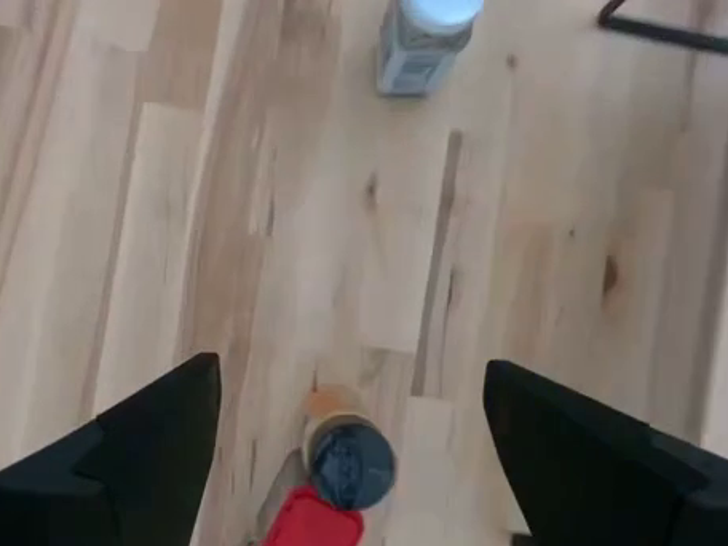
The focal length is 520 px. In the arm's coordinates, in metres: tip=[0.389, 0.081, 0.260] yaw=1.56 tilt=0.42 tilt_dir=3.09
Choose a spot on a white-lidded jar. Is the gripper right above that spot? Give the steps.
White-lidded jar: pixel (427, 24)
Spot straight below the gripper: (313, 340)
Gap right in the image ≈ 0.056 m
Gap up in the image ≈ 0.173 m
Image right, in the arm's axes = (cos(yaw), sin(yaw)) = (cos(1.56), sin(1.56)) = (0.011, 1.000)
Image up, in the arm's axes = (-sin(yaw), cos(yaw)) = (-1.000, 0.011)
Move = gap right × image right + gap up × image up = 0.056 × (0.011, 1.000) + 0.173 × (-1.000, 0.011) = (-0.172, 0.058) m
Goal = tip + move = (0.389, 0.081) + (-0.172, 0.058) = (0.217, 0.139) m
Length of the move = √((-0.172)² + 0.058²) = 0.182 m
Lined up (within 0.02 m)? 0.182 ≥ 0.02, so no
